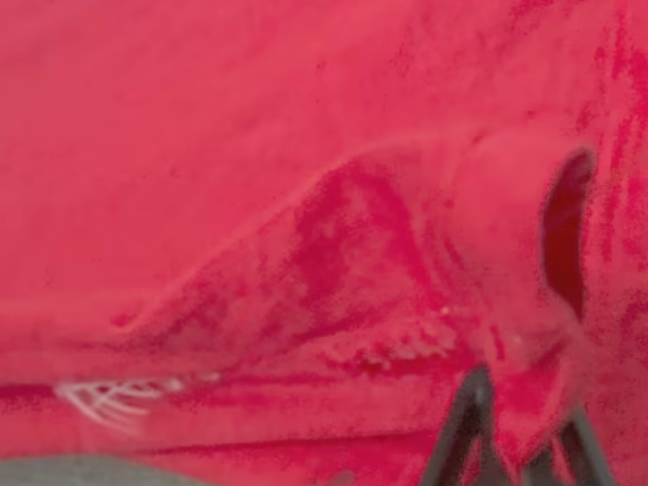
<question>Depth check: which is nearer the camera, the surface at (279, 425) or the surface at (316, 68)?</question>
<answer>the surface at (279, 425)</answer>
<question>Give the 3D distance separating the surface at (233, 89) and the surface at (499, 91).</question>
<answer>6.6 cm</answer>
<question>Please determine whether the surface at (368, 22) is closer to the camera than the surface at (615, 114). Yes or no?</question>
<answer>no</answer>
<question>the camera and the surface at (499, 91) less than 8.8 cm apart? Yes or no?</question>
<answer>no</answer>
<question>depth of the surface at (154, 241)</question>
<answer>18.7 cm</answer>
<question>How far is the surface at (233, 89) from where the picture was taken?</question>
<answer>19.9 cm</answer>
